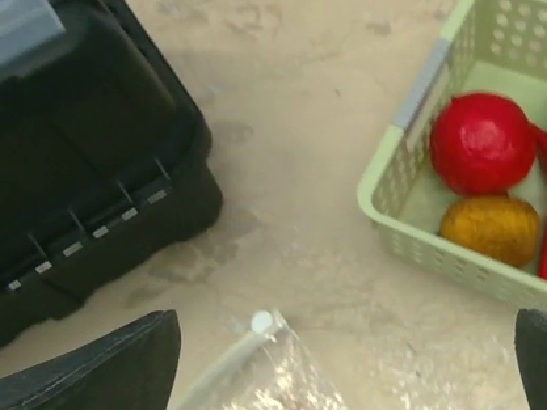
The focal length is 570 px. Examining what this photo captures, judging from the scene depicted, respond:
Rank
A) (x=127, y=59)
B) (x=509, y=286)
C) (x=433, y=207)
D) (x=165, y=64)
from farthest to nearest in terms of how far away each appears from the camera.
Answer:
1. (x=433, y=207)
2. (x=165, y=64)
3. (x=509, y=286)
4. (x=127, y=59)

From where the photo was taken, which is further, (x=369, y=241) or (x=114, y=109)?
(x=369, y=241)

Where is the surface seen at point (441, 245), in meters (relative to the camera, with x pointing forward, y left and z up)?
(0.321, -0.097, -0.024)

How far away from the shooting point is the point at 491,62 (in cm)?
45.2

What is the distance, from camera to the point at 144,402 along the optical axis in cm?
12.5

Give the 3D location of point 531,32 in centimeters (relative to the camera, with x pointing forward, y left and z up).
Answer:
(40.6, -19.6, 13.2)

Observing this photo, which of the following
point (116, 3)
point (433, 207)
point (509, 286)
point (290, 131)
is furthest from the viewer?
point (290, 131)

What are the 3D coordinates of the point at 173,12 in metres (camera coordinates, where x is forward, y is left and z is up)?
(0.566, 0.096, 0.188)

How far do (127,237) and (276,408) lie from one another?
0.494ft

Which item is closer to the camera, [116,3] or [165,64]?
[116,3]

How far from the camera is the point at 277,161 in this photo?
46.7 cm

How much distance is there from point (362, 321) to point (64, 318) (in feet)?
0.721

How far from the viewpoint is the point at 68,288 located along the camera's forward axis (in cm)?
41.8

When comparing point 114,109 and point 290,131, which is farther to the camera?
point 290,131

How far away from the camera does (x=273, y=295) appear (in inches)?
16.48

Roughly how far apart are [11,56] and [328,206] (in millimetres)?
240

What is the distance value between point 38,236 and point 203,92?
0.730 feet

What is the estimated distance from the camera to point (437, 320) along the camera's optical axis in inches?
15.11

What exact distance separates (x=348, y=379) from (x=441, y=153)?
16.4 centimetres

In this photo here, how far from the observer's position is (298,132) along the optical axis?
0.475 meters

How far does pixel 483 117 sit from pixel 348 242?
0.135m

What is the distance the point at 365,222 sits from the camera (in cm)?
42.7

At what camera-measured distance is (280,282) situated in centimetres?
42.2
